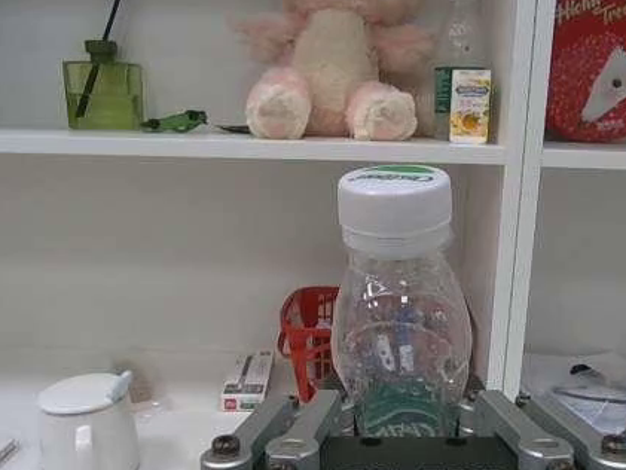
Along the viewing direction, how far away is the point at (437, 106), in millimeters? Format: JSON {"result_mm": 694}
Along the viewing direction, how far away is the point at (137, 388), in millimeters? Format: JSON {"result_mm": 801}
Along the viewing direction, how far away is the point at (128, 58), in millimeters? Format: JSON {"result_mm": 851}
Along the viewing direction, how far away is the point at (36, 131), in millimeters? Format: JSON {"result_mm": 732}
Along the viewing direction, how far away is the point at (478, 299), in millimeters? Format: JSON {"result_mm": 706}
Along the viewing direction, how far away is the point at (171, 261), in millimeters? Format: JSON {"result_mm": 908}
